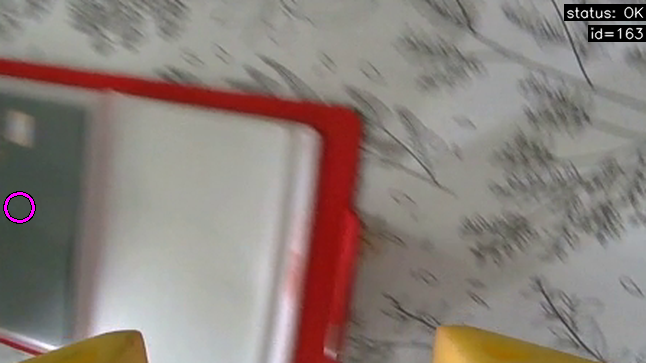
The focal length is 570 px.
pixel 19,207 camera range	20.8 centimeters
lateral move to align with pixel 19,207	left 9.8 centimeters
